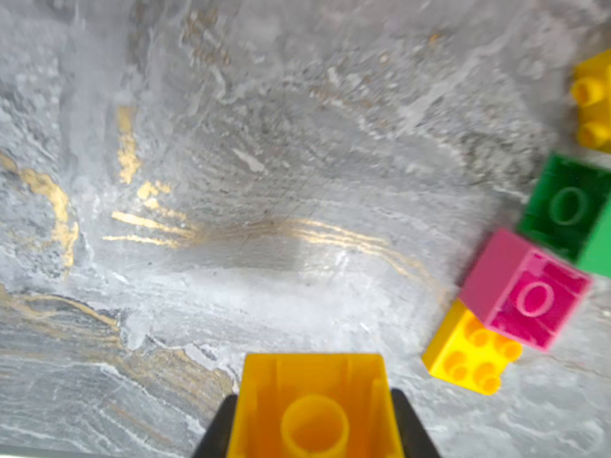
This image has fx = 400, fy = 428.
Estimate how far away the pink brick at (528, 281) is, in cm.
14.2
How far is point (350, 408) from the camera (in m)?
0.08
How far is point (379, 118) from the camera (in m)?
0.14
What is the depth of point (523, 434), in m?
0.20
